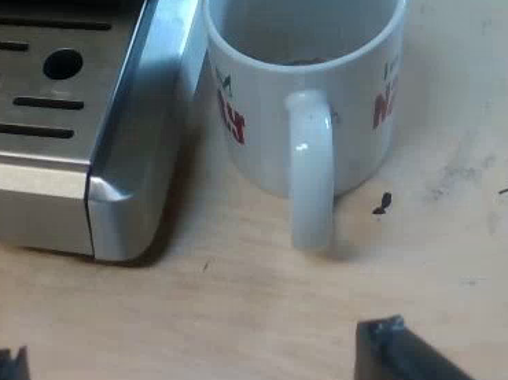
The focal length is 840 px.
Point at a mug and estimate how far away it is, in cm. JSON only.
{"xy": [306, 69], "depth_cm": 31.4}
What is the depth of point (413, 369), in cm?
9.9
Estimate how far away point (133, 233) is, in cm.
36.2
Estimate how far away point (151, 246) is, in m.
0.391
